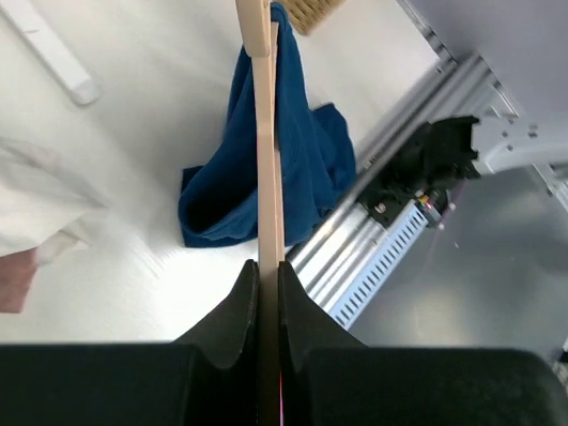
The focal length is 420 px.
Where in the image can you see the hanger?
(269, 119)

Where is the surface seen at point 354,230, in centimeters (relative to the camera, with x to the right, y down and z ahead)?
(10.4, 2.6, 61.8)

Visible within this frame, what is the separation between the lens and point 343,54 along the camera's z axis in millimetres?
664

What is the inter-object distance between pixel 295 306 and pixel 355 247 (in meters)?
0.52

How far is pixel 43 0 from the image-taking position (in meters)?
0.49

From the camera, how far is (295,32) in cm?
63.4

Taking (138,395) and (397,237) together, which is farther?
(397,237)

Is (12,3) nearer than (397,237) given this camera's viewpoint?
Yes

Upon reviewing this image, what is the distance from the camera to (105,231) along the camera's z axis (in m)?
0.48

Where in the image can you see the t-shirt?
(306, 141)

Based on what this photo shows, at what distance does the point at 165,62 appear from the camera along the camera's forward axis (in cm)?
53.9

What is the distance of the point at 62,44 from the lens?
473mm

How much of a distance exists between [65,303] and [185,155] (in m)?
0.22

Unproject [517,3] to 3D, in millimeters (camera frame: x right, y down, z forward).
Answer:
(381, -342, 685)

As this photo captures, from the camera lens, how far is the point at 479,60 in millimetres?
786

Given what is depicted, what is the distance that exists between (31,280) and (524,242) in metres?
0.78

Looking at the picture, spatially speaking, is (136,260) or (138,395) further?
(136,260)

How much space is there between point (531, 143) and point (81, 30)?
551 mm

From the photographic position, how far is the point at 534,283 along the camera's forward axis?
76.0 centimetres
